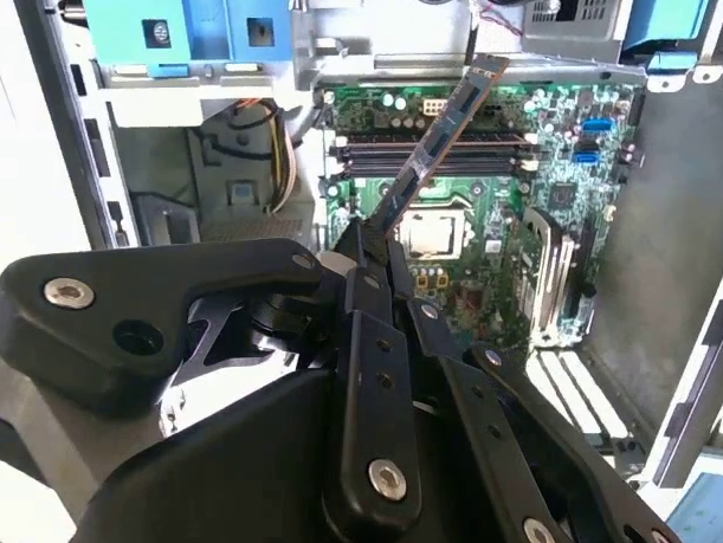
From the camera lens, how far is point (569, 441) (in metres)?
0.096

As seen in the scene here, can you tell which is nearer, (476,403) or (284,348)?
(476,403)

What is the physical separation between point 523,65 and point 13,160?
41.4cm

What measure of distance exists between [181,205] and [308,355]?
16.4cm

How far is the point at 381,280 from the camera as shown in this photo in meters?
0.128

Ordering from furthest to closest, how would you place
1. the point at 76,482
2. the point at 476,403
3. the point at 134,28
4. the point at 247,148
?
the point at 247,148 > the point at 134,28 > the point at 476,403 > the point at 76,482

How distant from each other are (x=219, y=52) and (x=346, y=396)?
0.175 meters

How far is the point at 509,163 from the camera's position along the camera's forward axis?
1.210 ft

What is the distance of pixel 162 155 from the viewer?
301mm

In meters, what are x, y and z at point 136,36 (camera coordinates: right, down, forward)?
(-0.093, -0.098, 0.191)

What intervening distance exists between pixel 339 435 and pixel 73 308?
43 mm

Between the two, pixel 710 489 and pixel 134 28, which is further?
pixel 710 489

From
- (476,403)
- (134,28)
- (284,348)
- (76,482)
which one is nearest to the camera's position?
(76,482)

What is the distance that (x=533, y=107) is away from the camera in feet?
1.138

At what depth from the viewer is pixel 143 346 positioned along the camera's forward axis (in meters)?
0.070

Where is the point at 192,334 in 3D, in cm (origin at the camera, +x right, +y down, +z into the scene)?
(-3.3, 1.2, 9.1)

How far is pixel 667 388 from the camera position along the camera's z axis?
1.117 feet

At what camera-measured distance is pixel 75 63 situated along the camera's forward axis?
198 mm

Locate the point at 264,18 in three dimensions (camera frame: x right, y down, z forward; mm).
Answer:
(-40, -104, 191)

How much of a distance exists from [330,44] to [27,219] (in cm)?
30.2

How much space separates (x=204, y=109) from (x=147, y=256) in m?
0.158

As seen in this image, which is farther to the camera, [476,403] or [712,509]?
[712,509]

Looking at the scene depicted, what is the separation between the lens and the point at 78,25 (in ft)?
0.630
